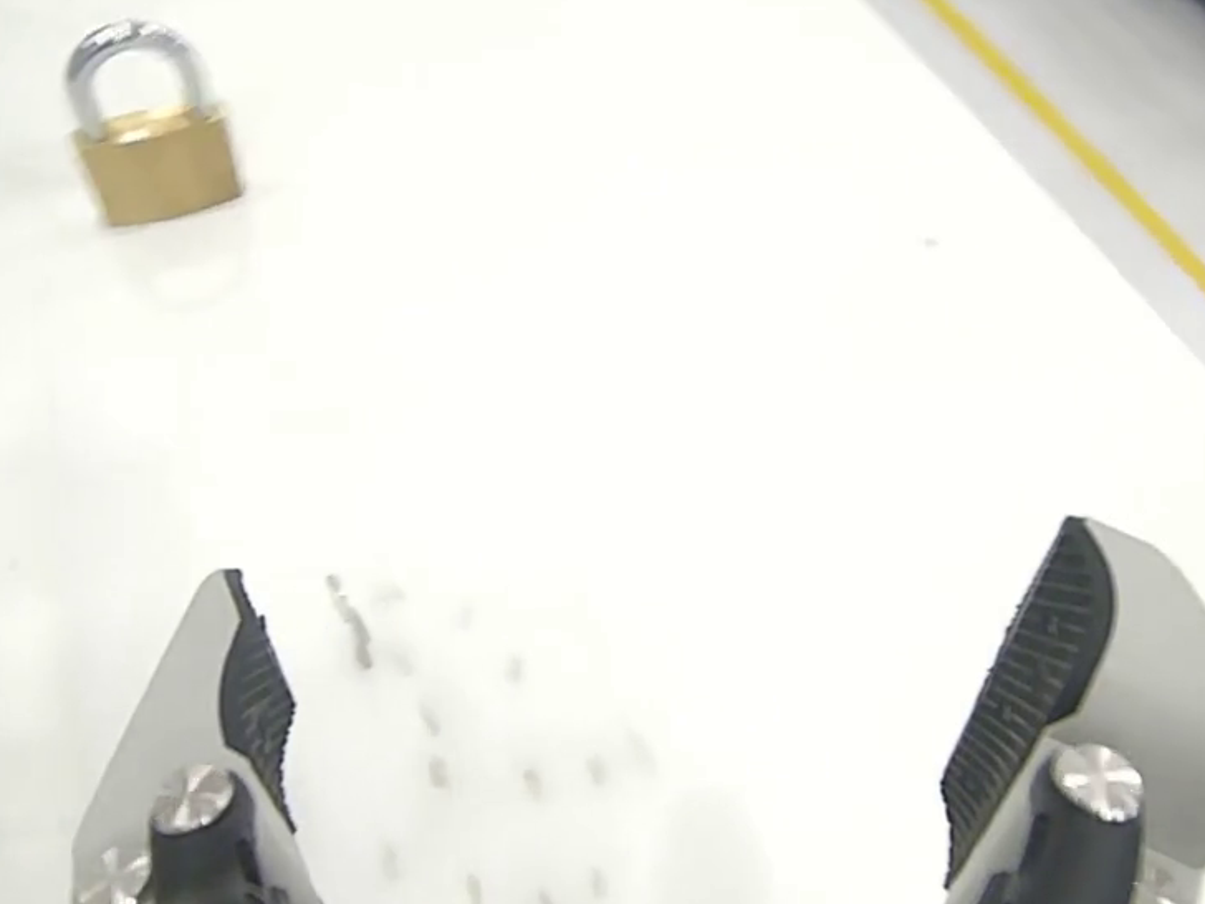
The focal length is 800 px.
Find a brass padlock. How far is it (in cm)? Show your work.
Position in the image: (164, 163)
Edge pixels: (74, 142), (208, 100)
Size in the image = sqrt((208 - 74)**2 + (142 - 100)**2) = 140 px
Real size ~ 4.2 cm
Depth = focal length * real size / size in the image = 800 * 4.2 / 140 = 24.0 cm
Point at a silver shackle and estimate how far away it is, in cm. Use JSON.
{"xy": [128, 35], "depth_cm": 21.8}
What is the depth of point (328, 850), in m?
0.186
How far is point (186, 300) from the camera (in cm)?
24.4
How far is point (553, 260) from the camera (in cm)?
28.1
